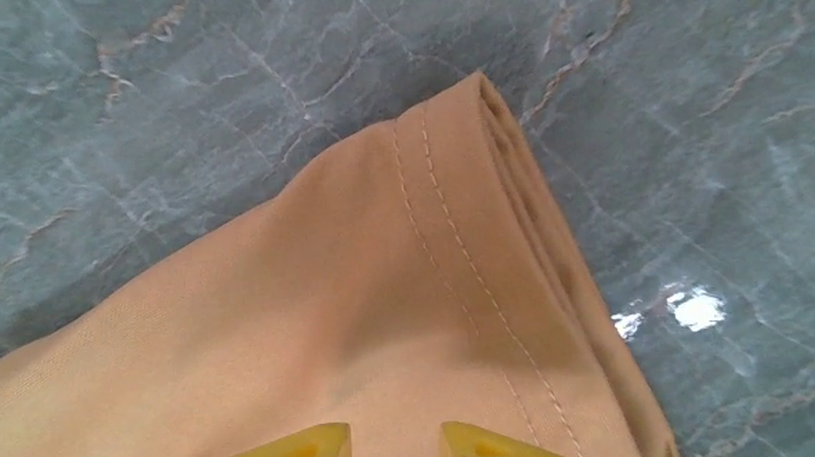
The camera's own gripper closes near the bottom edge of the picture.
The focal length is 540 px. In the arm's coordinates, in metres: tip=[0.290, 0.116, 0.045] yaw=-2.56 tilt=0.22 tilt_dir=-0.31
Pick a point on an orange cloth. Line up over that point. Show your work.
Orange cloth: at (410, 290)
Going straight down, the gripper lands at: (412, 371)
Error right in the picture: about 0.000 m
Error up in the picture: about 0.019 m
Picture right, in the arm's axes = (cos(yaw), sin(yaw)) = (cos(-2.56), sin(-2.56)) = (-0.836, -0.549)
Picture up, in the arm's axes = (-sin(yaw), cos(yaw)) = (0.549, -0.836)
Move = error right * picture right + error up * picture up = 0.000 * (-0.836, -0.549) + 0.019 * (0.549, -0.836) = (0.010, -0.016) m
Goal = tip + move = (0.290, 0.116) + (0.010, -0.016) = (0.300, 0.100) m
Distance to move = sqrt(0.010^2 + (-0.016)^2) = 0.019 m
Lined up already (within 0.02 m)? 0.019 < 0.02, so yes
